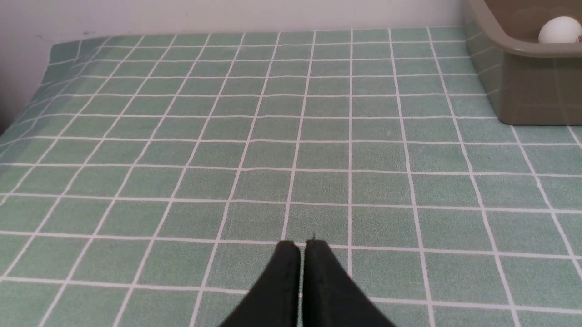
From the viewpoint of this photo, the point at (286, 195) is 337 mm away.
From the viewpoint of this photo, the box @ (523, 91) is 354 mm away.
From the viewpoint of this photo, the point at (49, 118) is 449 mm away.
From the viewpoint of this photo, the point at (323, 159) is 368 mm away.
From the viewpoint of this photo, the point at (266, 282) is 90 mm away.
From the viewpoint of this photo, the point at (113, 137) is 413 mm away.
